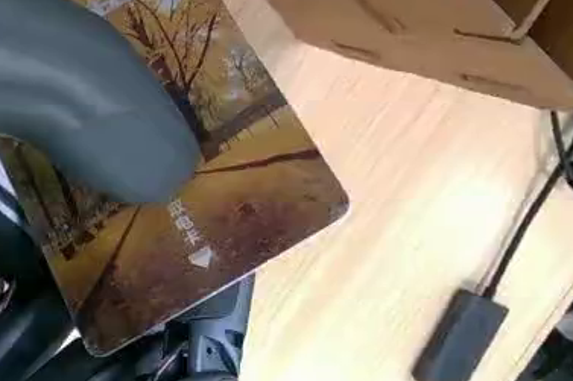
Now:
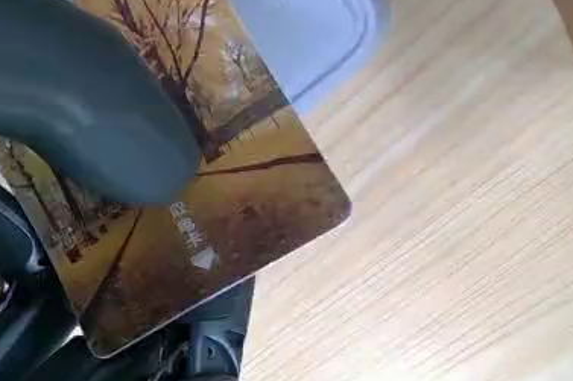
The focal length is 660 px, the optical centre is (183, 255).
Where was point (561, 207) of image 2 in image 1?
[321, 141]
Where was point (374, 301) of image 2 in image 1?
hidden
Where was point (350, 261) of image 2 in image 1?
hidden
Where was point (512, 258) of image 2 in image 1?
hidden
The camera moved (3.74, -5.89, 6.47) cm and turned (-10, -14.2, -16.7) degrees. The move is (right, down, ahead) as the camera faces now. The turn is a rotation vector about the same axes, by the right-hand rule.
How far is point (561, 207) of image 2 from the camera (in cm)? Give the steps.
Same point in image 1: (321, 141)
Lens distortion: small
Without the rotation = (321, 141) rotated by (10, 14.2, 16.7) degrees = (564, 79)
Shift in y = 79 - 207 = -128 px
Pixels from centre = 79 - 255 = -176 px
Depth = (focal length * move down - pixels from centre * move ahead) / shift = (660 * (-5.89) - (-176) * 6.47) / (-128) = (-3887.4 - (-1138.72)) / (-128) = -2748.68 / (-128) = 21.5 cm
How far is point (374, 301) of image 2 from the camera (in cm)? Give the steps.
Same point in image 1: hidden, so can't triangulate
Depth by eye: about 22.6 cm
